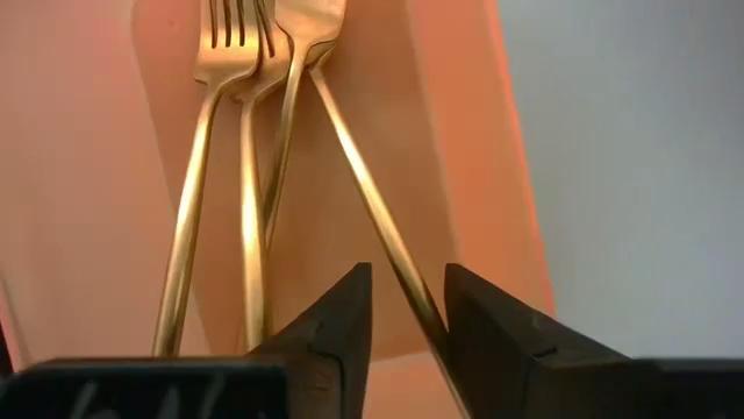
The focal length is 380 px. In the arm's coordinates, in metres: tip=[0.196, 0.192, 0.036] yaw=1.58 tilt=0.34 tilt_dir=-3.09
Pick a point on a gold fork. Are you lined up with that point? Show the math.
Gold fork: pixel (228, 35)
Going straight down, the gripper lands at: (402, 259)
Gap right in the picture ~ -0.063 m
Gap up in the picture ~ 0.082 m
Picture right, in the arm's axes = (cos(yaw), sin(yaw)) = (cos(1.58), sin(1.58)) = (-0.009, 1.000)
Picture up, in the arm's axes = (-sin(yaw), cos(yaw)) = (-1.000, -0.009)
Move = gap right * picture right + gap up * picture up = -0.063 * (-0.009, 1.000) + 0.082 * (-1.000, -0.009) = (-0.081, -0.064) m
Target = tip + move = (0.196, 0.192) + (-0.081, -0.064) = (0.115, 0.128) m
Distance to move = sqrt((-0.081)**2 + (-0.064)**2) = 0.103 m
Lined up (within 0.02 m)? 0.103 >= 0.02, so no
